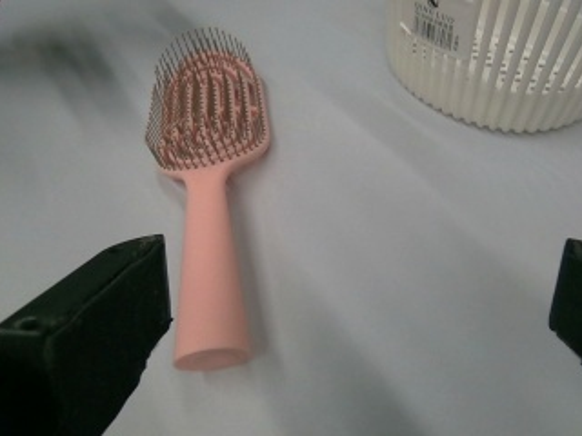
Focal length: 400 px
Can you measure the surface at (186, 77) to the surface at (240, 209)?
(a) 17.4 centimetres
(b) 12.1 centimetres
(b)
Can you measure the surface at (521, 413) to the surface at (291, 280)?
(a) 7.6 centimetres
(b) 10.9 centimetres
(b)
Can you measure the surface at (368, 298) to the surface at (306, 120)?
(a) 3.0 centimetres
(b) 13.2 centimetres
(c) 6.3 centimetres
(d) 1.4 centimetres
(b)
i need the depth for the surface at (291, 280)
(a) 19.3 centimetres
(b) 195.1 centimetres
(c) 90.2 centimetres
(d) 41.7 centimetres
(a)
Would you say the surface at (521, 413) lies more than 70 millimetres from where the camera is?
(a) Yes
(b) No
(a)
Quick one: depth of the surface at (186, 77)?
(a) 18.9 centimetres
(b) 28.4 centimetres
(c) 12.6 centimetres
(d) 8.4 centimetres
(b)
